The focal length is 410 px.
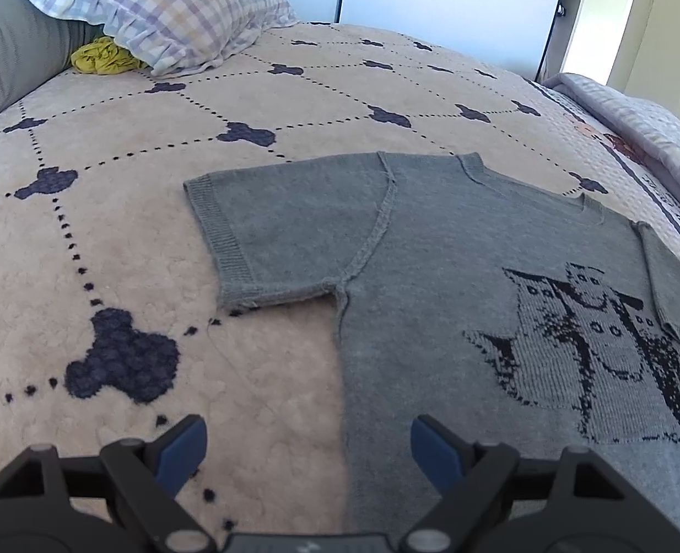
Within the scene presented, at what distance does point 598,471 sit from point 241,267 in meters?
0.217

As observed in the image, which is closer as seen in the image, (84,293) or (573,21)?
(84,293)

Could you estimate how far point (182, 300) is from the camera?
22.4 cm

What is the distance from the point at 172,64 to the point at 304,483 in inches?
24.02

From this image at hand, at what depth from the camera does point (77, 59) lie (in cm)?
55.0

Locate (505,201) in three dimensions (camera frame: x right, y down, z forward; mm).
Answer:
(163, -76, 380)

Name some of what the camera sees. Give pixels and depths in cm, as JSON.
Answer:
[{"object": "plaid pillow", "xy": [153, 2], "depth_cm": 50.5}, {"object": "peach blanket", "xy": [37, 294], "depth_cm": 20.4}, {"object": "grey knitted sweater", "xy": [423, 294], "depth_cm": 24.8}]

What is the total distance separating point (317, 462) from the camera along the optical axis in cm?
16.7

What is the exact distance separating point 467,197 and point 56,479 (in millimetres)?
374

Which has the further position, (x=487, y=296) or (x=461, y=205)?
(x=461, y=205)

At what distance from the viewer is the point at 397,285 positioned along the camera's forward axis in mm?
251

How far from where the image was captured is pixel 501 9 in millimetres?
1342

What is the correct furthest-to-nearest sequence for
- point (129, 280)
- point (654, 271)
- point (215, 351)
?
point (654, 271)
point (129, 280)
point (215, 351)

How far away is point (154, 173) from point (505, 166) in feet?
1.324

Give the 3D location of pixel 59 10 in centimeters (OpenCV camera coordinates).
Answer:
(-44.6, -46.7, 46.0)

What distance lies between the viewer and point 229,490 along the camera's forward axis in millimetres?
150

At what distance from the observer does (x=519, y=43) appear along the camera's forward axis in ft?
4.701

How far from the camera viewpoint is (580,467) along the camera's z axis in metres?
0.077
